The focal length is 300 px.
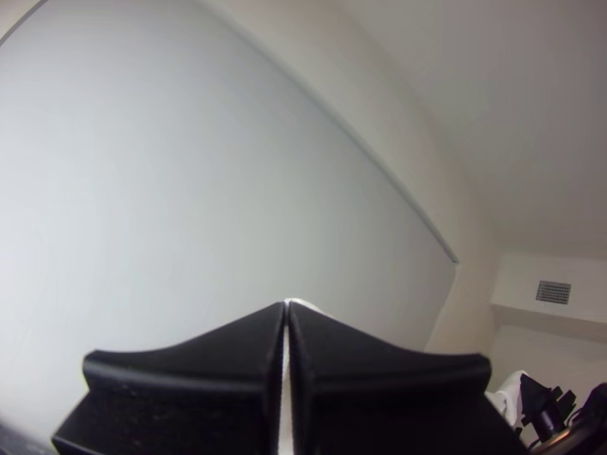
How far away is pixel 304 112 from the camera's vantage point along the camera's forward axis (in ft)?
2.636

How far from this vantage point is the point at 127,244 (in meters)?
0.569

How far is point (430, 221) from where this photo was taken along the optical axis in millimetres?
1089

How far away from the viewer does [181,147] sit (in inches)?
24.84

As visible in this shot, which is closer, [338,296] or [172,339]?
[172,339]

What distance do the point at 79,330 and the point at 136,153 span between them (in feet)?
1.414

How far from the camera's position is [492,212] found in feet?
4.159

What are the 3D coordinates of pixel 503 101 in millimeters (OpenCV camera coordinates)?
(691, -430, 778)

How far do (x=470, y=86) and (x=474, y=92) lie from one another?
0.088 feet

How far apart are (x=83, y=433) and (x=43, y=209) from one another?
2.273 ft

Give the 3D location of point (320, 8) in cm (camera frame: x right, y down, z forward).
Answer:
(6.9, -72.5, 78.4)

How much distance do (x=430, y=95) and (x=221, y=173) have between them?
0.769 m

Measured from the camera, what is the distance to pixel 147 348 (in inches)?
22.91

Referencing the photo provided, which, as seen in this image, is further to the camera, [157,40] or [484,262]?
[484,262]

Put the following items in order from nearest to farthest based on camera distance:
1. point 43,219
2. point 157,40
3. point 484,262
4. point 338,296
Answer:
point 43,219, point 157,40, point 338,296, point 484,262

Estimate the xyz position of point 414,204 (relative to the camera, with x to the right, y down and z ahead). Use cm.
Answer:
(41.0, -8.5, 104.1)

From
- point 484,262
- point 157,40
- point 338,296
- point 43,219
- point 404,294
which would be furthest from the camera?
point 484,262

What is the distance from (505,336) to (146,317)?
2.142 metres

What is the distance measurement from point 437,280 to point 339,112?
0.790 metres

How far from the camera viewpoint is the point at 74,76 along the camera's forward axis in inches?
18.67

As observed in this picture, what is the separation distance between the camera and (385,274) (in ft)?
3.197

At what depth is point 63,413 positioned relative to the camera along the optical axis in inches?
17.37
